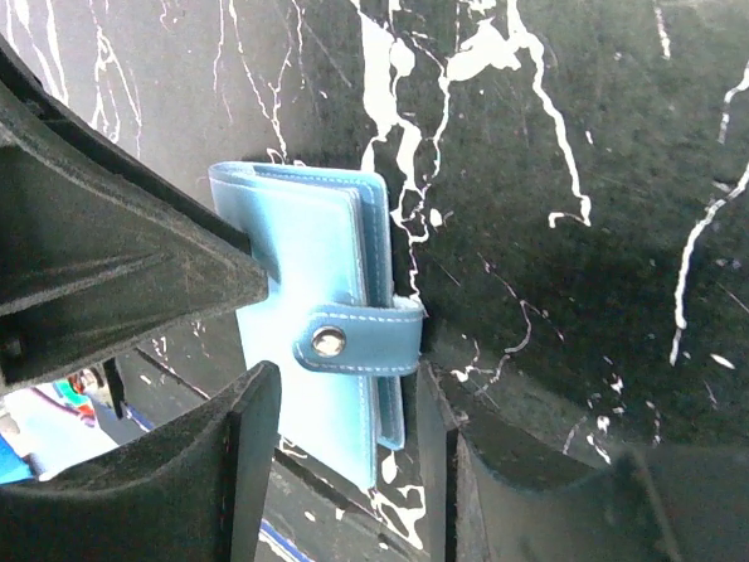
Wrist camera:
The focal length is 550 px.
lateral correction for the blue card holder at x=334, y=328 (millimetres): left by 4
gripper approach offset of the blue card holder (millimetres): 18
